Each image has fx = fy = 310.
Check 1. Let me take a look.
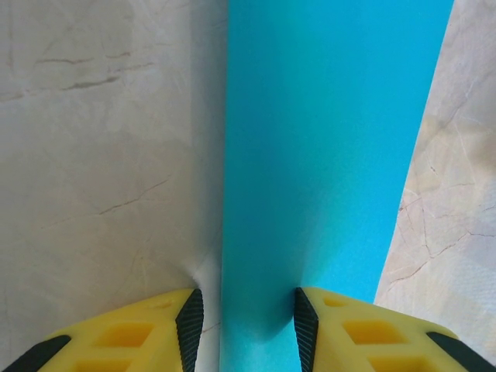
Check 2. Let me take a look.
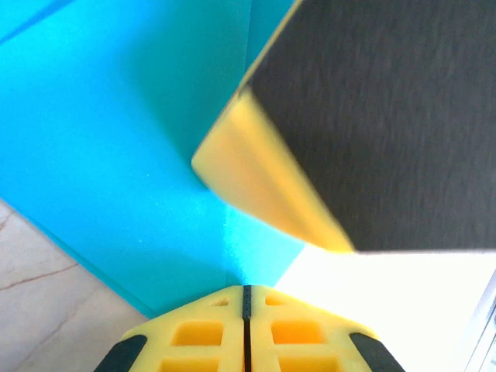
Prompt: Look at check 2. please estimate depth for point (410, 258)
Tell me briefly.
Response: That's 15.5cm.

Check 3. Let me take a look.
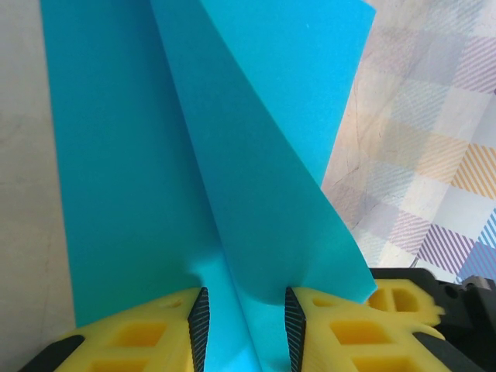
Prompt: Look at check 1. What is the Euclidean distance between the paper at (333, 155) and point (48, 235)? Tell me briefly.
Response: Roughly 7.8cm in a straight line.

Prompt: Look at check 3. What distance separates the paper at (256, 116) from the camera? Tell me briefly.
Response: The depth is 6.9cm.

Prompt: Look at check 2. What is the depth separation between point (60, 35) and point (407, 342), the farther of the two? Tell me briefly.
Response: Point (407, 342) is 10.6cm farther back.

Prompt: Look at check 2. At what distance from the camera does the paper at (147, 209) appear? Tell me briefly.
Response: Close to 7.3cm.

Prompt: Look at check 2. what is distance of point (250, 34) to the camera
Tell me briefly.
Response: It's 8.4cm away.

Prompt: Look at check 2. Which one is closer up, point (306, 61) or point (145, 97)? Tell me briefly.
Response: point (306, 61)

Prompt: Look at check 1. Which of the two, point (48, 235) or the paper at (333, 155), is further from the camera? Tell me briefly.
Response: The more distant is the paper at (333, 155).

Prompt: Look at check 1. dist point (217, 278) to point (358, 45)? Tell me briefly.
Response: About 7.9cm apart.

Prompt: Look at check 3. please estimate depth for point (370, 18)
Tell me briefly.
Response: I'd estimate 10.4cm.

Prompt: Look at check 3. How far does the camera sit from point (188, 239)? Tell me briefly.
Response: Looks like 7.8cm.

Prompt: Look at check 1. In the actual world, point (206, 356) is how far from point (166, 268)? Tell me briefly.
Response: ~4.3cm

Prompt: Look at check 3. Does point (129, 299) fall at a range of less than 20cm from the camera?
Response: yep

